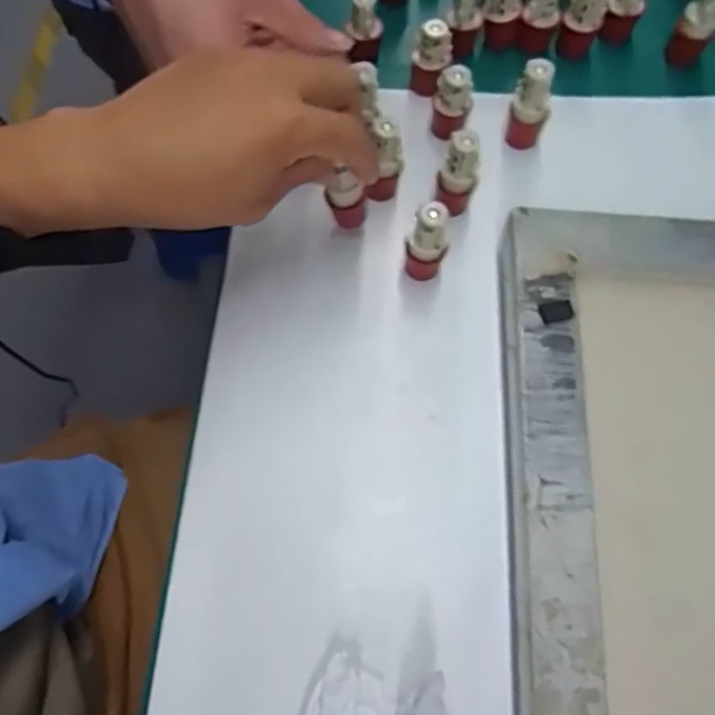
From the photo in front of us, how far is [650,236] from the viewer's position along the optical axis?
35.0cm

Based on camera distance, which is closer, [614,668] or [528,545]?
[528,545]

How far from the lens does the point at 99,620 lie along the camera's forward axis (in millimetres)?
439

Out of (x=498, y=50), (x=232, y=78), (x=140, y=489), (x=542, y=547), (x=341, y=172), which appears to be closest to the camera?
(x=232, y=78)

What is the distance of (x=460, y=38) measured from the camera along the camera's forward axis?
1.373 ft

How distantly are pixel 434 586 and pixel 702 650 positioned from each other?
5.81 inches

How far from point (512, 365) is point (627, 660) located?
171 mm

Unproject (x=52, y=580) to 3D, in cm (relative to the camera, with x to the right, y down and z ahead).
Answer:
(-17.4, 12.8, 35.4)

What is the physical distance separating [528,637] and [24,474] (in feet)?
1.23

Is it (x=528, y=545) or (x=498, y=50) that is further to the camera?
(x=498, y=50)

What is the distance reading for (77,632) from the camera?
42.4 centimetres

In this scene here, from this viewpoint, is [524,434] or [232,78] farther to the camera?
[524,434]

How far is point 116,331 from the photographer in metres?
1.13

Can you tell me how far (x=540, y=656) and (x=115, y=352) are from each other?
1.02 metres

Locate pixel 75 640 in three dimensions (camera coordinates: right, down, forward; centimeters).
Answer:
(-19.1, 19.2, 42.0)

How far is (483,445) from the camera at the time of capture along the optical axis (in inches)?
12.97

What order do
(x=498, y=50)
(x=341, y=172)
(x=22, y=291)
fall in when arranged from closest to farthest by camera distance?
(x=341, y=172) < (x=498, y=50) < (x=22, y=291)

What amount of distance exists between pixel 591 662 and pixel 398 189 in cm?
26.8

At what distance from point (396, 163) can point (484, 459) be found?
0.17m

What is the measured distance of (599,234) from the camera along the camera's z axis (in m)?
0.35

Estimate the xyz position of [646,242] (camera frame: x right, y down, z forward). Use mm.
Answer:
(151, -60, 351)

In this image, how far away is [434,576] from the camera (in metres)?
0.31

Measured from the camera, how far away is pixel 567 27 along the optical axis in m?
0.42
